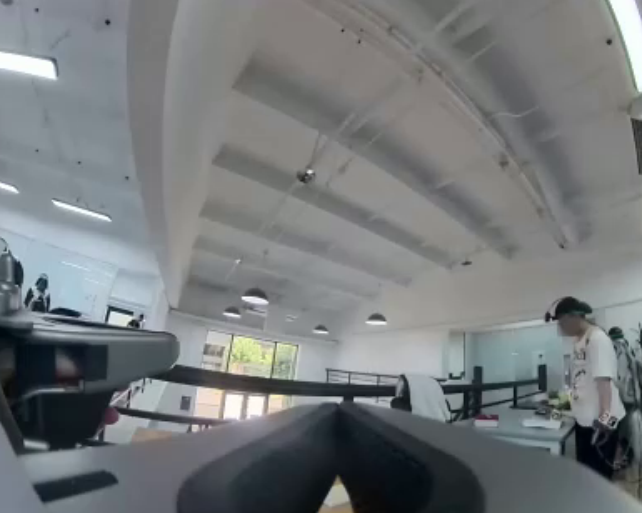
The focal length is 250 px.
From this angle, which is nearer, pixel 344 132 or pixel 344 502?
pixel 344 502

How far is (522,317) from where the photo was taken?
3.83 meters

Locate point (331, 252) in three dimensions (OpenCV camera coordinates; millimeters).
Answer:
(220, -96, 5531)

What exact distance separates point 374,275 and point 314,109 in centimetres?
415.4

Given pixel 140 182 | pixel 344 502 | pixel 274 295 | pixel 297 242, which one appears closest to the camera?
pixel 344 502

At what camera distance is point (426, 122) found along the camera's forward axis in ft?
7.89

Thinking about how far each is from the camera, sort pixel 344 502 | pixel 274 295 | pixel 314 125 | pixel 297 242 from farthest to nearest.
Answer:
pixel 274 295 → pixel 297 242 → pixel 314 125 → pixel 344 502

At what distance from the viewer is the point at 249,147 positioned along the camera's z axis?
327.8 centimetres

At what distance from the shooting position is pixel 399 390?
1.35 metres

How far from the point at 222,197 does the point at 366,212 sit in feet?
8.27

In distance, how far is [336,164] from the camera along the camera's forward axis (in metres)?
3.29

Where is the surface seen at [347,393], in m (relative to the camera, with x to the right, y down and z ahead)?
(0.151, 0.811, 1.344)

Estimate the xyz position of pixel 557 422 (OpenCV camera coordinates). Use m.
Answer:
(1.493, 1.020, 0.987)

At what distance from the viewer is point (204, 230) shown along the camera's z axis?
204.31 inches

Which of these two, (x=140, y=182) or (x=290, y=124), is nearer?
(x=140, y=182)

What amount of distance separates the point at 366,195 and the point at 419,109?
1664 millimetres

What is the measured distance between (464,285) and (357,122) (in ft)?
14.11

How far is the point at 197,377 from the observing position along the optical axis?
1.02m

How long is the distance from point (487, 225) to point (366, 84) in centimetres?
305.5

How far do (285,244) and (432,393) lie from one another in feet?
13.88

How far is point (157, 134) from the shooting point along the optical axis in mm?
1234

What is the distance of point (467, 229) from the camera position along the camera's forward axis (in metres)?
3.59

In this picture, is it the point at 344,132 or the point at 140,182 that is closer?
the point at 140,182
